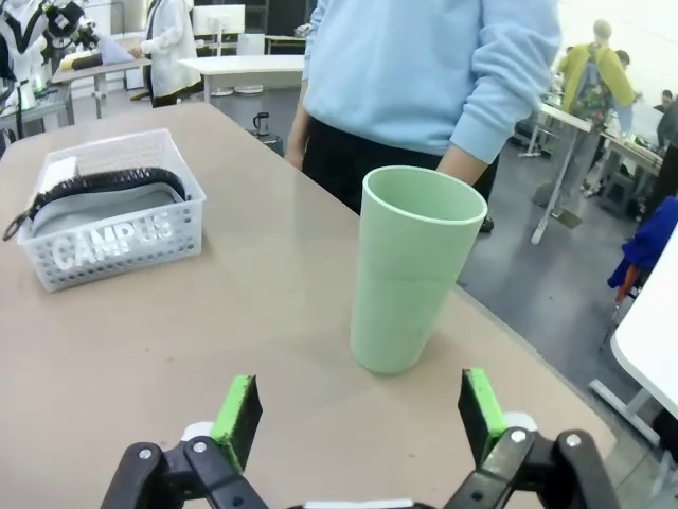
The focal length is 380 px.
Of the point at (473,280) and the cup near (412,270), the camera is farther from the point at (473,280).
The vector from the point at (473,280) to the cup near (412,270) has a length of 1.801 m.
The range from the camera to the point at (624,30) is 2.942 m.
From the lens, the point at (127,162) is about 0.553 m away.
